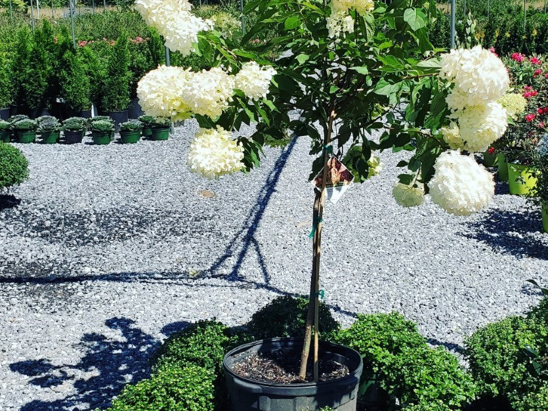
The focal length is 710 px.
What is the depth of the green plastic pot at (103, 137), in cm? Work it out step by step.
Endpoints: (91, 137), (113, 137)
Actual size ≈ 27.3 cm
Size in pixels = 113 - 91 = 22 px
Depth = focal length · actual size / size in pixels = 710 · 27.3 / 22 = 881.0 cm
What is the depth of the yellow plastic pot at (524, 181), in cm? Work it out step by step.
Endpoints: (522, 164), (522, 196)
Actual size ≈ 28.7 cm
Size in pixels = 196 - 164 = 32 px
Depth = focal length · actual size / size in pixels = 710 · 28.7 / 32 = 636.8 cm
